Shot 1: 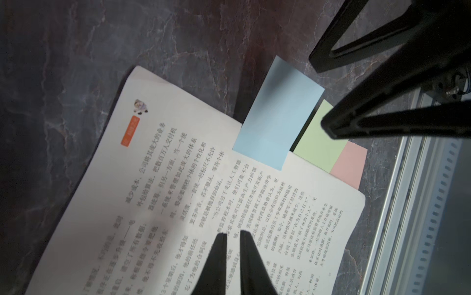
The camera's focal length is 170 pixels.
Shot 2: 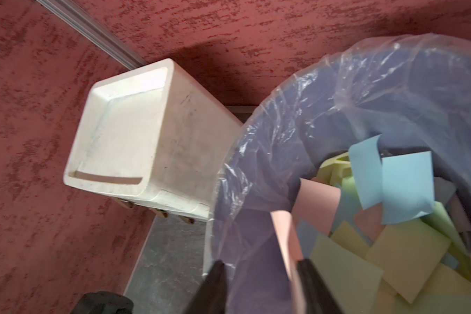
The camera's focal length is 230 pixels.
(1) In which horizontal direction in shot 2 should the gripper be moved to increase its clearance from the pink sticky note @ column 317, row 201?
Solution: left
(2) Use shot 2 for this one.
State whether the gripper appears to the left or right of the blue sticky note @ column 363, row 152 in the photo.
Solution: left
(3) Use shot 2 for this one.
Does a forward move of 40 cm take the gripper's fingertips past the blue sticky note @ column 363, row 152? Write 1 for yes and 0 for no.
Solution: 1
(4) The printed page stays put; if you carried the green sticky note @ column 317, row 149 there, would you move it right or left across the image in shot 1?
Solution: left
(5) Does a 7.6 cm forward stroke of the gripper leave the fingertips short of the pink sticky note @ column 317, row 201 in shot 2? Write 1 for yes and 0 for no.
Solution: 1
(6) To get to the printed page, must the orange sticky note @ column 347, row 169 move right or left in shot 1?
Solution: left
